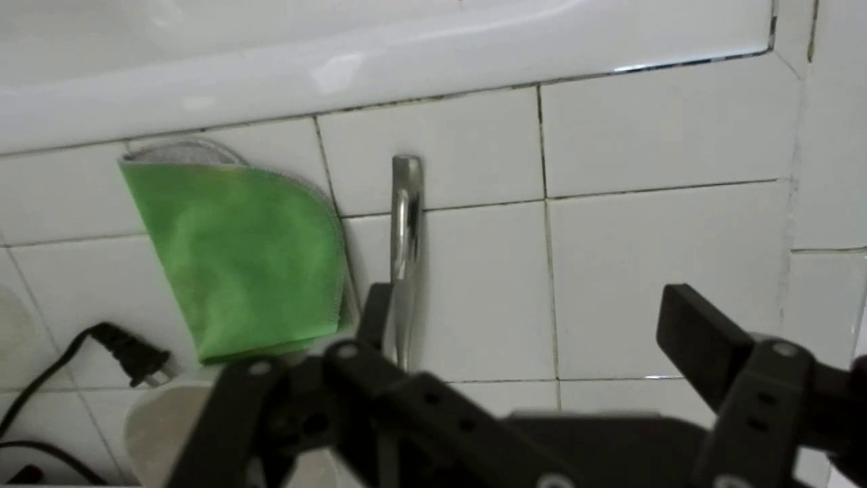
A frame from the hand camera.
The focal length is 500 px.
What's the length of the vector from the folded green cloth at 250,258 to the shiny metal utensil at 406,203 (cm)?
9 cm
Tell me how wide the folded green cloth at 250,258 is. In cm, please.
10 cm
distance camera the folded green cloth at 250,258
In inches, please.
10 in
